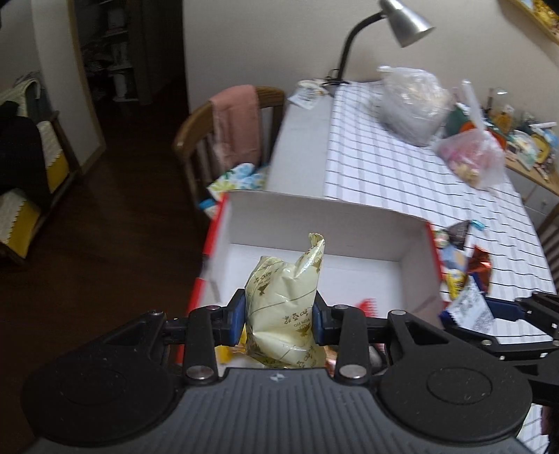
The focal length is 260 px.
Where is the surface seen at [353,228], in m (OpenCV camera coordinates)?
(0.106, -0.005, 0.349)

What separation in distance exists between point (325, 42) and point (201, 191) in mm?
715

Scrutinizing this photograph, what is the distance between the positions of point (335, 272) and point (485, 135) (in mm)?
561

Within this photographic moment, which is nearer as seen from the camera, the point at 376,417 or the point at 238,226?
the point at 376,417

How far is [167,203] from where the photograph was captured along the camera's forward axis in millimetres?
1403

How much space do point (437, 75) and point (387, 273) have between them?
0.933 metres

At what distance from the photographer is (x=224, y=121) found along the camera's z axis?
2.221 ft

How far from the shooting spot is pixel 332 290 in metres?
0.363

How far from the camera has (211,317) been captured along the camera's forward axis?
10.2 cm

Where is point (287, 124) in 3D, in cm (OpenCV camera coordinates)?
(2.8, -27.7, 63.2)

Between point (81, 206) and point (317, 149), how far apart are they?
154.8 cm

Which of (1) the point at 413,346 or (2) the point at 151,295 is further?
(2) the point at 151,295

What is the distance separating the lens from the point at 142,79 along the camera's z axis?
6.614 feet

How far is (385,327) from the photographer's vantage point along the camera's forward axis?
0.300ft

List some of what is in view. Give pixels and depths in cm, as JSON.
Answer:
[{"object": "pale yellow snack bag", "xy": [285, 304], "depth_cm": 12.1}, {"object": "long bench", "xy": [57, 169], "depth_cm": 113.9}]

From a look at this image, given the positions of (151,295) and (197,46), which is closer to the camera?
(197,46)

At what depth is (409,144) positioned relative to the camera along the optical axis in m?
0.645

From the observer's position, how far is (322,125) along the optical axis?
2.106 feet
